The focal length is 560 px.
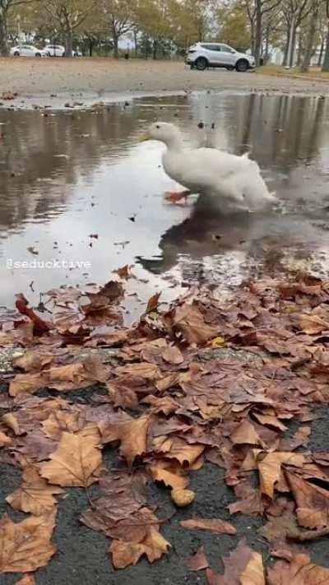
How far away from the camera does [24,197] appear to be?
5.52 meters

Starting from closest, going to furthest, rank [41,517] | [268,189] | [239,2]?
[41,517], [268,189], [239,2]

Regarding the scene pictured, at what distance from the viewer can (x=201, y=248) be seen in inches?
182

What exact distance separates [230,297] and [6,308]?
1.46 meters

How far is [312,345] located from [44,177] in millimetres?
4416

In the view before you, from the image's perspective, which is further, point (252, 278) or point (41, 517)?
point (252, 278)

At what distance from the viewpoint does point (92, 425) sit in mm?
2068

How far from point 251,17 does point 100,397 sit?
5933 centimetres

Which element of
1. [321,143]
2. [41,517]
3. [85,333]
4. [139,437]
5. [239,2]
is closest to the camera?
[41,517]

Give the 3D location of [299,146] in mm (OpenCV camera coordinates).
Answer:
(2205, -2373, 9062)

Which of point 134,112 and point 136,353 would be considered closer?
point 136,353

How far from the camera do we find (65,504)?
5.58 ft

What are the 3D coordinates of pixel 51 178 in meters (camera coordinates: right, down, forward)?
(-1.28, -1.28, 6.28)

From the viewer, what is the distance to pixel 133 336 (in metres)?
3.06

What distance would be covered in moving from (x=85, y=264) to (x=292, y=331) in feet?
5.72

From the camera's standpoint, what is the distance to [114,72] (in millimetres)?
26453

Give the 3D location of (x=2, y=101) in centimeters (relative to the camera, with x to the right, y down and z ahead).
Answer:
(-395, -466, 1358)

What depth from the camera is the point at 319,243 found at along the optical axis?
4.72m

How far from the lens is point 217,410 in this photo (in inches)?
84.6

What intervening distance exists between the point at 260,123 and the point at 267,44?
195 feet

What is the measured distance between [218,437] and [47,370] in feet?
2.82

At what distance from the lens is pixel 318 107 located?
15547 mm

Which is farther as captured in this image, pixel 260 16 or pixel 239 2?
pixel 239 2
